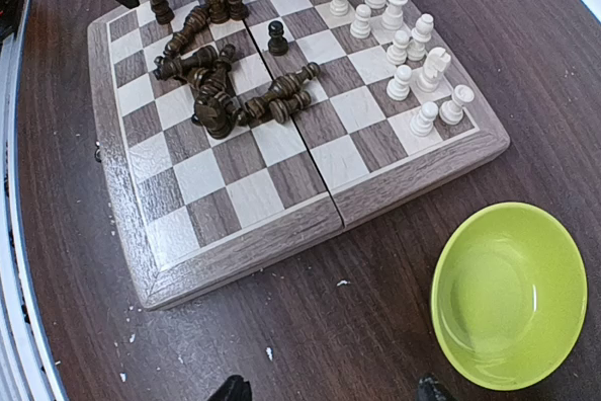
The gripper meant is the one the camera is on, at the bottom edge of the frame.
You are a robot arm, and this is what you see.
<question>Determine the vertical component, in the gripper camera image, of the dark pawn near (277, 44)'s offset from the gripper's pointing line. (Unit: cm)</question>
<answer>up by 10.4</answer>
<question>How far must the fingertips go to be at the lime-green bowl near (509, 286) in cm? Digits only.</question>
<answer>17.6</answer>
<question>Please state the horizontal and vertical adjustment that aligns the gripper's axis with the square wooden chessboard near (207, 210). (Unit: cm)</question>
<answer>left by 7.8 / up by 0.1</answer>
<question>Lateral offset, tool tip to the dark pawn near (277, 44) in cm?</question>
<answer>left by 3.9</answer>
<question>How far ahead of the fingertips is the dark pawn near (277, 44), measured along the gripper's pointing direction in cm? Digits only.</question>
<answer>19.9</answer>
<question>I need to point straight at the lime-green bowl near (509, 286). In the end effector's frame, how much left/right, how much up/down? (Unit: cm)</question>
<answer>right by 12.6 / down by 4.9</answer>
